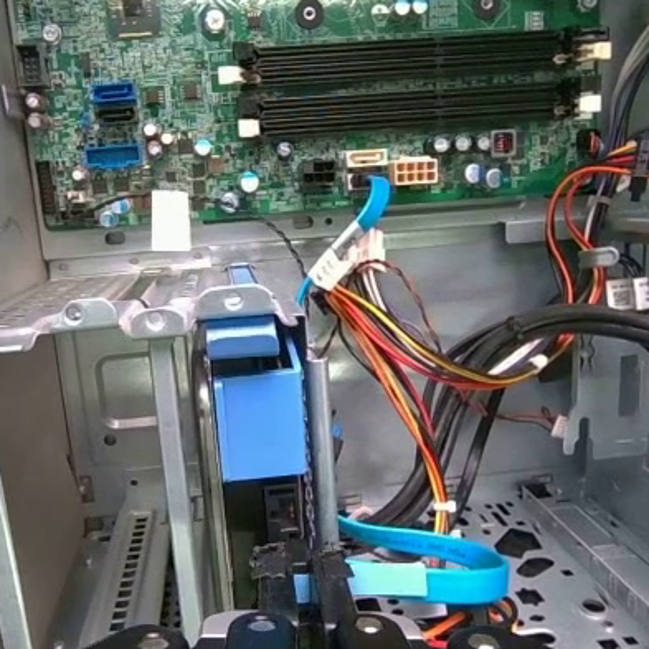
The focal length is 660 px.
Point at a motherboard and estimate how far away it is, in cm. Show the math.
Location: (251, 73)
Edges: (18, 82), (599, 63)
Span in pixels = √((599 − 18)² + (82 − 63)²) = 581 px
Actual span ≈ 24.3 cm
Depth = focal length × actual span ÷ span in pixels = 660 × 24.3 ÷ 581 = 27.6 cm
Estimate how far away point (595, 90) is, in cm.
27.1
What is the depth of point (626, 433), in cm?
27.7
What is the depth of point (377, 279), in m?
0.300
